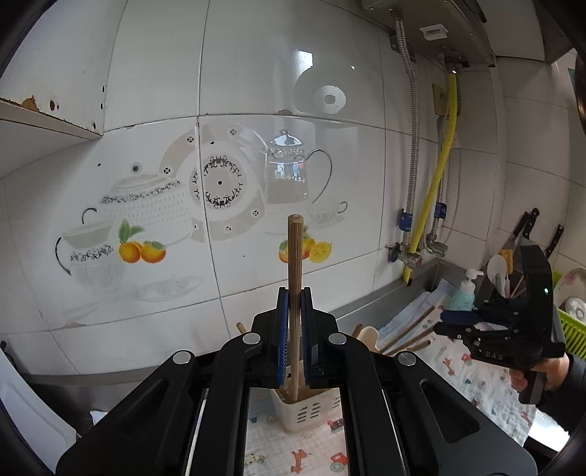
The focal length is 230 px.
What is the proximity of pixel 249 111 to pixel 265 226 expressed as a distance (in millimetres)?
159

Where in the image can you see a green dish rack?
(571,326)

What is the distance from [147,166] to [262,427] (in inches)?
17.17

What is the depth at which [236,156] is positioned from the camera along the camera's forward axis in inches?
10.45

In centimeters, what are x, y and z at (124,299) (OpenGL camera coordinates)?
(-23.5, -8.6, -23.6)

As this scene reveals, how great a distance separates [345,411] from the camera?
0.155 feet

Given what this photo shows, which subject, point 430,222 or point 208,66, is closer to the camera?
point 208,66

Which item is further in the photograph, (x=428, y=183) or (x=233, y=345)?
(x=428, y=183)

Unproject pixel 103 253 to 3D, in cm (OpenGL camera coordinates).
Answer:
(-24.3, -2.1, -20.8)

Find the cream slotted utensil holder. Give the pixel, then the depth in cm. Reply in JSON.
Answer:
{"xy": [304, 412], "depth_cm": 24.9}

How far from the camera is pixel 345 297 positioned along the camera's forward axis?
0.453 m

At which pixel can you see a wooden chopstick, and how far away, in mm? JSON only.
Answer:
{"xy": [294, 278], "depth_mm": 116}

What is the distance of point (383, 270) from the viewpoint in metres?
0.496

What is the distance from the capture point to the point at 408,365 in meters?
0.056

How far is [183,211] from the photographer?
9.91 inches

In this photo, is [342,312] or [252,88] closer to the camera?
[252,88]

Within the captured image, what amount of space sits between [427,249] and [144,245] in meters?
0.603

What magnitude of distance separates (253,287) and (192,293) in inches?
3.70

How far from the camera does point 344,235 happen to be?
0.398 metres

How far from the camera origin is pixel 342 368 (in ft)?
0.209
